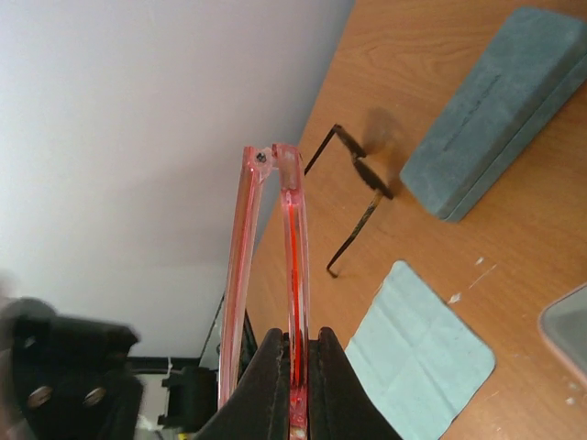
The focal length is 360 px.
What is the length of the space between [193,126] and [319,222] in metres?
0.305

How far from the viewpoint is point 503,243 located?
0.893ft

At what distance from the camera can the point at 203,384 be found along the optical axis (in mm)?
520

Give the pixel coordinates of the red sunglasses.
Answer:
(293, 238)

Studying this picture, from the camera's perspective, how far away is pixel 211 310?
86.2cm

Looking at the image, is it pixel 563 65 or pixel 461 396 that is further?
pixel 461 396

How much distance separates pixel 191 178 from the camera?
27.28 inches

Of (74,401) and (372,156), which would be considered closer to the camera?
(74,401)

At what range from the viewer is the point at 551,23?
0.236m

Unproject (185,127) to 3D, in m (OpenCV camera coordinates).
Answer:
(-0.194, -0.163, 0.647)

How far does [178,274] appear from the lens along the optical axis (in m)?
0.787

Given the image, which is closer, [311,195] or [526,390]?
[526,390]

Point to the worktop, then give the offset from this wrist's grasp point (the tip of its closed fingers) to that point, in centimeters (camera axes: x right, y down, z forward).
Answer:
(523, 266), offset (16.4, 0.2, 16.0)

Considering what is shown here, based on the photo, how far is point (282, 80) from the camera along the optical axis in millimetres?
658

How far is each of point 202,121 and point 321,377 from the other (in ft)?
2.096

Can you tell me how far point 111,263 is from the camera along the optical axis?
726 millimetres

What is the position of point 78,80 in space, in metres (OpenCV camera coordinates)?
(-0.342, -0.220, 0.565)

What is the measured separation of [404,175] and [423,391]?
0.632 ft

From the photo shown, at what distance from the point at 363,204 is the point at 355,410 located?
1.291 feet
